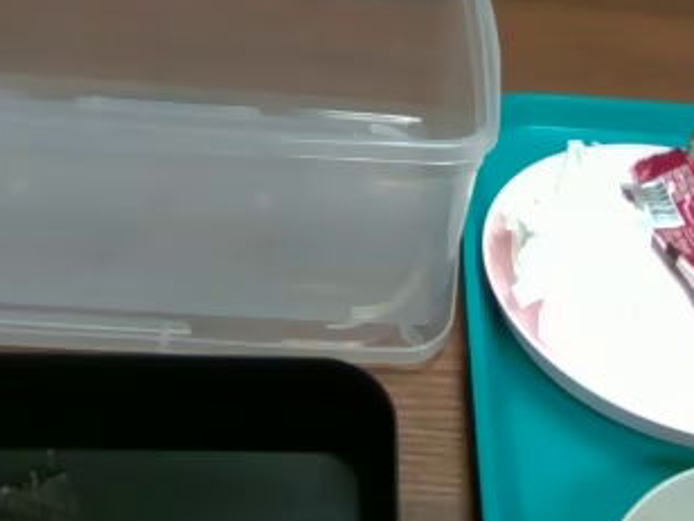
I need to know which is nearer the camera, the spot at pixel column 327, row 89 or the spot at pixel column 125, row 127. That would be the spot at pixel column 125, row 127.
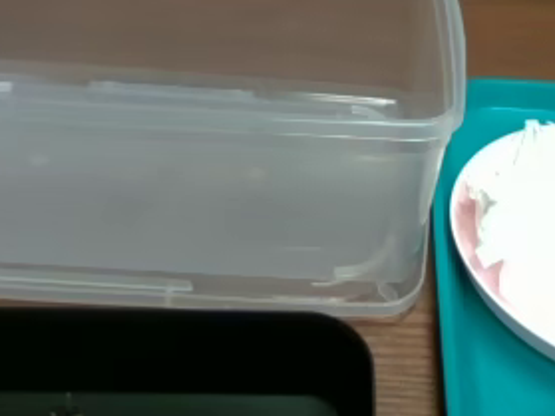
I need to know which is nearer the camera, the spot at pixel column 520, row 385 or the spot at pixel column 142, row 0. That would be the spot at pixel column 520, row 385.
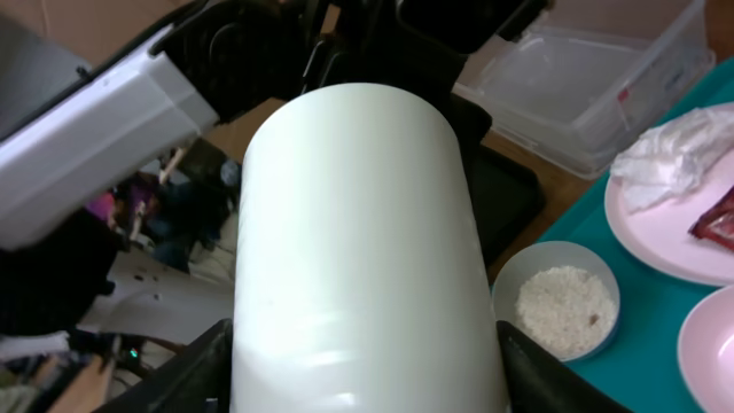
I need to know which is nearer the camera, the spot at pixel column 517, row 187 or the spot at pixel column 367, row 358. That would be the spot at pixel column 367, row 358.
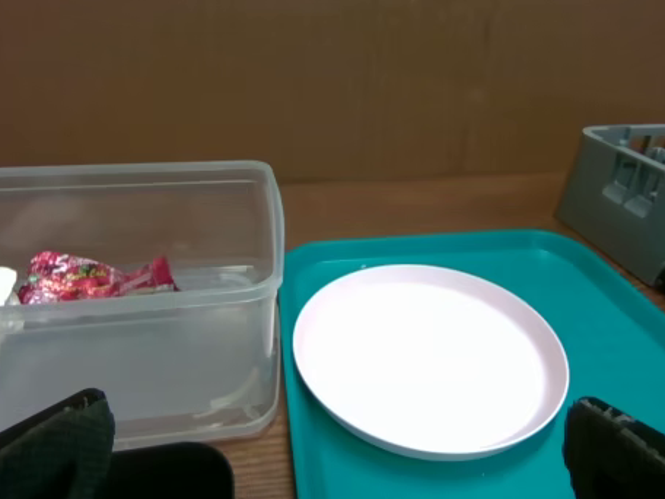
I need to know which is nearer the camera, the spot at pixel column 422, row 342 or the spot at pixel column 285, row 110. That would be the spot at pixel column 422, row 342.
